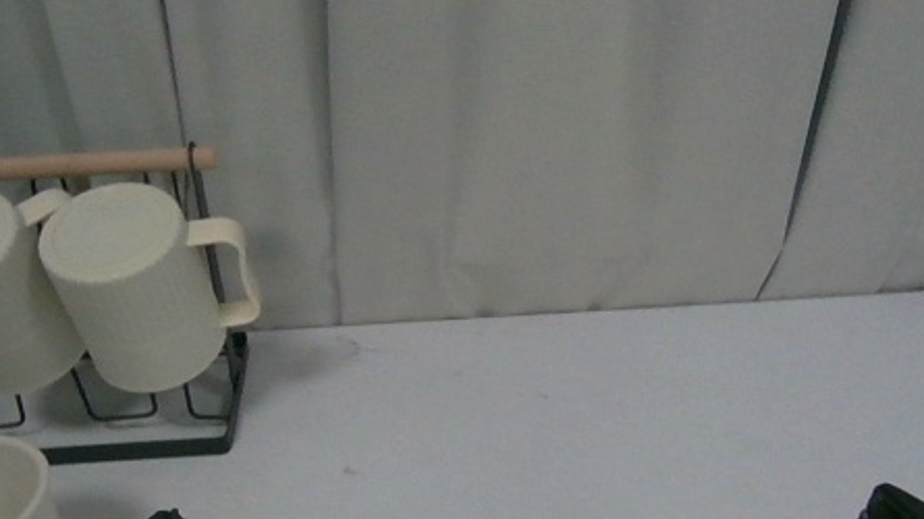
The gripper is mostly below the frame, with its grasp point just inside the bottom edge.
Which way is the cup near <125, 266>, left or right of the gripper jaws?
Left.

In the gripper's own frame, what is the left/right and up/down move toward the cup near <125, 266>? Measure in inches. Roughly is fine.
Left: 6 inches; down: 4 inches.

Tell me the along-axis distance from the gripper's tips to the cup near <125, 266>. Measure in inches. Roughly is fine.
12 inches.

